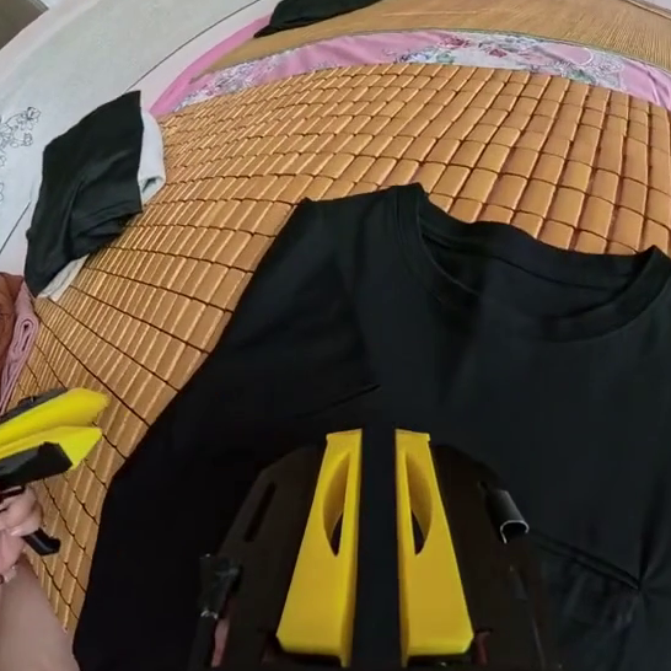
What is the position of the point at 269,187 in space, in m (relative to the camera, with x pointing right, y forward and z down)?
(-0.066, 0.338, -0.149)

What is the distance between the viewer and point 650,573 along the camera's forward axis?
9.1 centimetres

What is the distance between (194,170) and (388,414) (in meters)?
0.437

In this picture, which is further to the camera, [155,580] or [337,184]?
[337,184]

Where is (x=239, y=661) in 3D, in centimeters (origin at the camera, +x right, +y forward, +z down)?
(-2.0, 4.1, 5.5)

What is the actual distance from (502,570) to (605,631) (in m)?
0.127

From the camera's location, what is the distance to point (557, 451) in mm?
142

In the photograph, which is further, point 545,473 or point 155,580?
point 155,580

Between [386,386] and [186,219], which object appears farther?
[186,219]

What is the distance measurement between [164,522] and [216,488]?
0.057m

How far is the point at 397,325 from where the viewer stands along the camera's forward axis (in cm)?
20.8

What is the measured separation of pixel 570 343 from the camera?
0.538 feet

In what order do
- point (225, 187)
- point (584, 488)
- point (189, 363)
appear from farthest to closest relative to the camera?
point (225, 187) → point (189, 363) → point (584, 488)

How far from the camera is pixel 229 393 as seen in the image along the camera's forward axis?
23.2 cm

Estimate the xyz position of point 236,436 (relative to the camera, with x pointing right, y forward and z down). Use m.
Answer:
(-0.066, 0.215, 0.063)

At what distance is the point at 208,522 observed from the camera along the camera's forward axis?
19.4 centimetres

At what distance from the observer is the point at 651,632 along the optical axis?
75mm

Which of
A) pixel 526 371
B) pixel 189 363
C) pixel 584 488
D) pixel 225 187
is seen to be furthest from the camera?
pixel 225 187

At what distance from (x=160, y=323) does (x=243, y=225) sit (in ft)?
0.385

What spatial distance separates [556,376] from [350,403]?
0.116 meters

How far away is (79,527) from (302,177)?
1.290ft

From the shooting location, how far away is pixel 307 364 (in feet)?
0.718

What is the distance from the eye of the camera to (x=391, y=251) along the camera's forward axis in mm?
233
